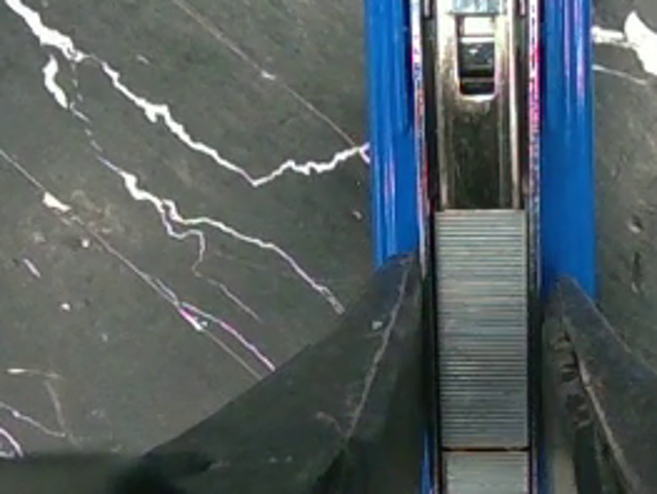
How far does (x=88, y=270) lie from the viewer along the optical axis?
0.567 ft

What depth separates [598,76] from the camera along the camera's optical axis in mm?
145

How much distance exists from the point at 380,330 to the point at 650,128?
0.198ft

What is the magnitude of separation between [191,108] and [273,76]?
0.047ft

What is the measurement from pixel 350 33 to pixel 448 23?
0.111ft

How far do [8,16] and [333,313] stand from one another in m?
0.069

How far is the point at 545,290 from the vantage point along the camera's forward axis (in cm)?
13.2

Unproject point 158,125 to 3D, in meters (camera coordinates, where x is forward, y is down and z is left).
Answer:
(0.161, -0.019, 0.026)

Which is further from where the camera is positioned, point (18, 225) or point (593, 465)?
point (18, 225)

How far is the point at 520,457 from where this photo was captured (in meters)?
0.131

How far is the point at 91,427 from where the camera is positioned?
0.603 feet

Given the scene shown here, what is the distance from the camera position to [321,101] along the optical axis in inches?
6.09

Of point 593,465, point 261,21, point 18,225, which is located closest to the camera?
point 593,465

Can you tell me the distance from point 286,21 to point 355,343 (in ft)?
0.202

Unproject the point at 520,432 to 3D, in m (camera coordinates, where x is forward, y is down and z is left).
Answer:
(0.131, 0.025, -0.026)

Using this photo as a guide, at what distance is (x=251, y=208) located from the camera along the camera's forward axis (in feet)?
0.536

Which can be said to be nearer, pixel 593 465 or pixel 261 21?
pixel 593 465

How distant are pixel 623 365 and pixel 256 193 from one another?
7.8cm

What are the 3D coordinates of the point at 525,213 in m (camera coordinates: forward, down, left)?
(0.123, -0.004, -0.025)

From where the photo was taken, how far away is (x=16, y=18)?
6.28 inches

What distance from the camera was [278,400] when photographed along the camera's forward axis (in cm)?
9.6

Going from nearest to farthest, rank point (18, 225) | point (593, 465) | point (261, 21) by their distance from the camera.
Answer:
1. point (593, 465)
2. point (261, 21)
3. point (18, 225)
